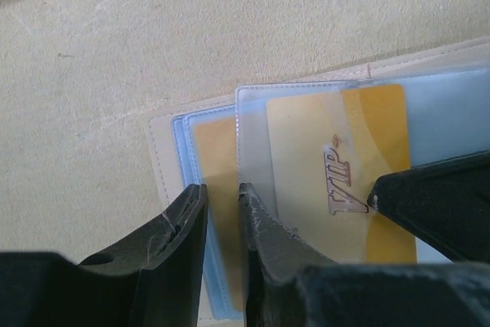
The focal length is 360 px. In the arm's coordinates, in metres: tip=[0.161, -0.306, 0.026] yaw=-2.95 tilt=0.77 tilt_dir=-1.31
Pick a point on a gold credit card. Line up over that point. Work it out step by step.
Gold credit card: at (348, 136)
Spot straight below the gripper: (223, 188)
Offset right in the picture ≈ 0.052 m
Offset up in the picture ≈ 0.025 m
Picture right, in the arm's axes = (cos(yaw), sin(yaw)) = (cos(-2.95), sin(-2.95)) = (-0.982, -0.190)
Picture up, in the arm's axes = (-sin(yaw), cos(yaw)) = (0.190, -0.982)
Move = offset right × picture right + offset up × picture up = 0.052 × (-0.982, -0.190) + 0.025 × (0.190, -0.982) = (-0.046, -0.034) m
New position = tip + move = (0.161, -0.306) + (-0.046, -0.034) = (0.115, -0.340) m
Length of the move = √((-0.046)² + (-0.034)²) = 0.057 m
Lined up to begin with (within 0.02 m)? 0.057 ≥ 0.02, so no
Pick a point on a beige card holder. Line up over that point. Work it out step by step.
Beige card holder: at (463, 54)
Spot straight below the gripper: (223, 188)
Offset right in the picture ≈ 0.103 m
Offset up in the picture ≈ 0.058 m
Picture right, in the arm's axes = (cos(yaw), sin(yaw)) = (cos(-2.95), sin(-2.95)) = (-0.982, -0.190)
Picture up, in the arm's axes = (-sin(yaw), cos(yaw)) = (0.190, -0.982)
Move = offset right × picture right + offset up × picture up = 0.103 × (-0.982, -0.190) + 0.058 × (0.190, -0.982) = (-0.090, -0.077) m
New position = tip + move = (0.161, -0.306) + (-0.090, -0.077) = (0.071, -0.383) m
Length of the move = √((-0.090)² + (-0.077)²) = 0.118 m
Lined up to begin with (within 0.02 m)? 0.118 ≥ 0.02, so no
